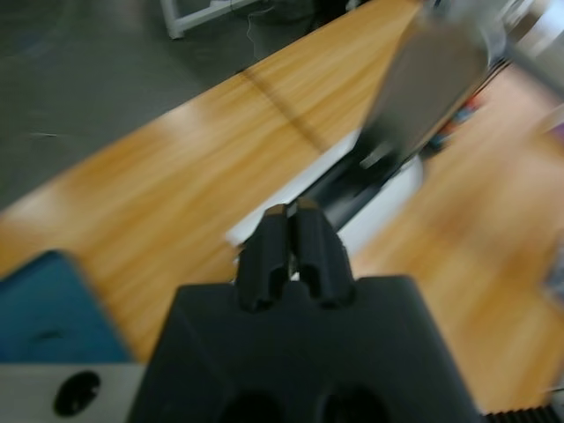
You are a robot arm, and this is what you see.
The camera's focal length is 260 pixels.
Prompt: Give the 3D distance separating point [140, 235] and point [387, 180]. Roughly is fine.
Response: Roughly 0.39m.

Prompt: I'd like the distance from the camera to point [215, 275]. Roughly is fine.
Response: Roughly 0.42m.

Prompt: Tell me how far into the scene point [387, 45] sits, measured from the camera. Roughly is fine.
Response: Roughly 0.60m.

